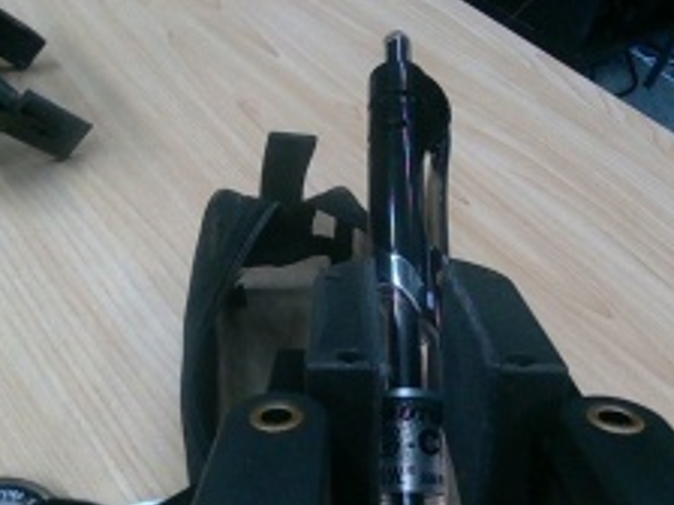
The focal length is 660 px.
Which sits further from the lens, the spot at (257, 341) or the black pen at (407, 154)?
the spot at (257, 341)
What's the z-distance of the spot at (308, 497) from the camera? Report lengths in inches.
2.4 inches
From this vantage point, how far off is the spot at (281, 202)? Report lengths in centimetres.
26.4 centimetres
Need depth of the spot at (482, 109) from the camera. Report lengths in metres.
0.440 metres
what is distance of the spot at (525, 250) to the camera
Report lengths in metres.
0.349 metres
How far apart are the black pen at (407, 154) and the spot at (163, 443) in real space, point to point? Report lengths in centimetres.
16.1 centimetres
